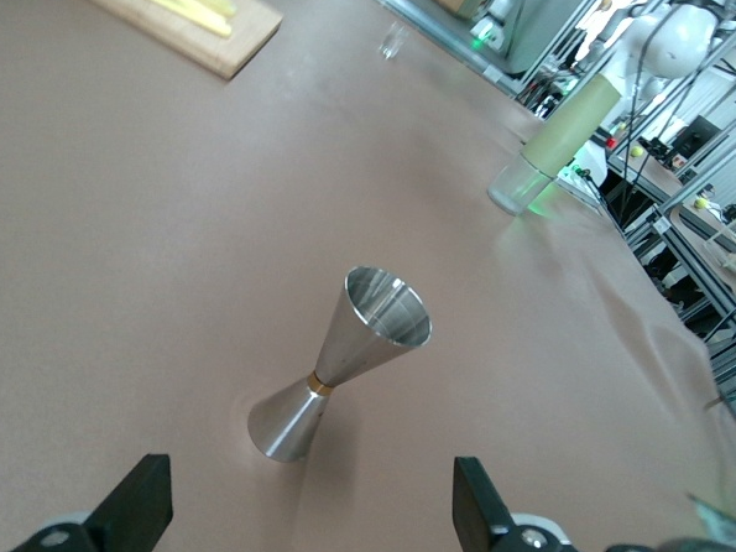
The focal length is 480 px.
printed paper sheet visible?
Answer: no
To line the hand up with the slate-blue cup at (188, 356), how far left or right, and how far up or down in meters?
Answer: no slate-blue cup in this image
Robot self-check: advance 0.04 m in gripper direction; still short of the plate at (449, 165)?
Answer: not in the image
